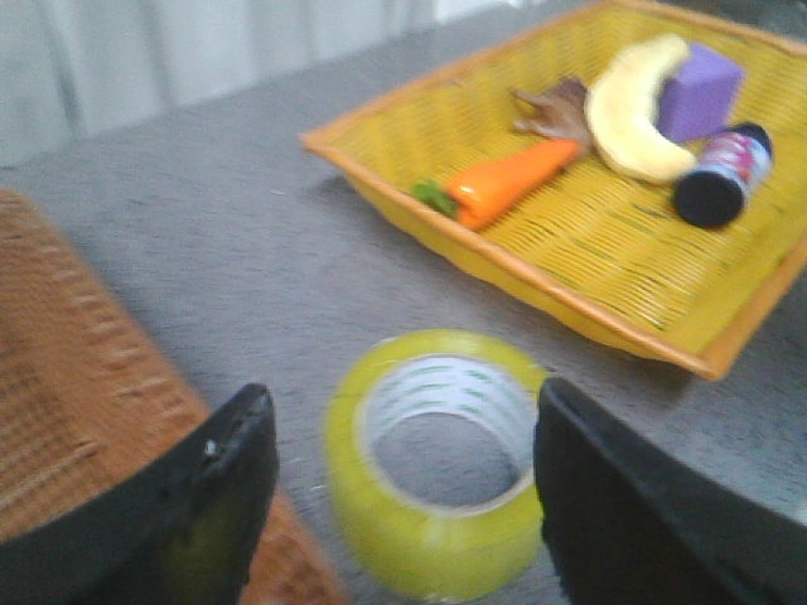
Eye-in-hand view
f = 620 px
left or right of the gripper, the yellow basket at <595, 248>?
right
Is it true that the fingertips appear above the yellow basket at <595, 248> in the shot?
no
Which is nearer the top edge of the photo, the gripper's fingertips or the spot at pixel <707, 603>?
the gripper's fingertips
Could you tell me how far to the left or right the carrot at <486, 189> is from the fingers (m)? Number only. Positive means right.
0.059
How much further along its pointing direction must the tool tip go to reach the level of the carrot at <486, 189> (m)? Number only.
0.312
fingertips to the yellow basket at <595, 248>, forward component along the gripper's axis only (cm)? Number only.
31.3
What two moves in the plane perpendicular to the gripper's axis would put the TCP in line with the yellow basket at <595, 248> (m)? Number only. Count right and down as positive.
0.138, 0.061
